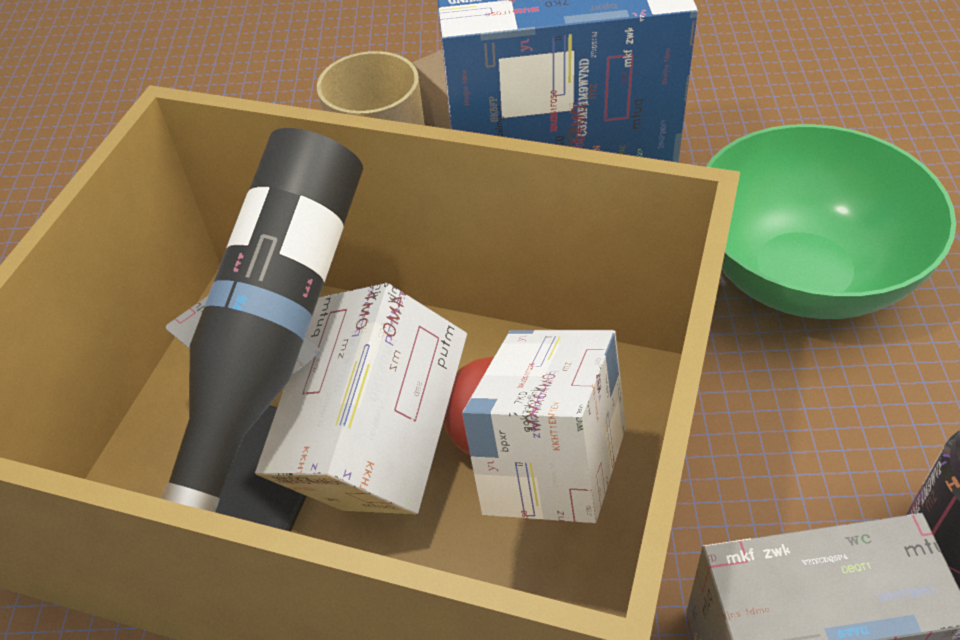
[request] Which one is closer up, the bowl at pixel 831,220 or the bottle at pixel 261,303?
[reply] the bottle
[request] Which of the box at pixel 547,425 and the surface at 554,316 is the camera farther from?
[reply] the surface at 554,316
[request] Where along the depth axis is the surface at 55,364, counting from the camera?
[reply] roughly 24.0 in
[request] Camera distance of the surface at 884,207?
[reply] roughly 29.5 in
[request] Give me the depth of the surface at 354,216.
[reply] roughly 27.3 in
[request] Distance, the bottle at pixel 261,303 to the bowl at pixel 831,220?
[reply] roughly 18.4 in
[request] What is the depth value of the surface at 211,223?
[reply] roughly 29.4 in
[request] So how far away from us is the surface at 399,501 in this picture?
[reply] roughly 22.6 in
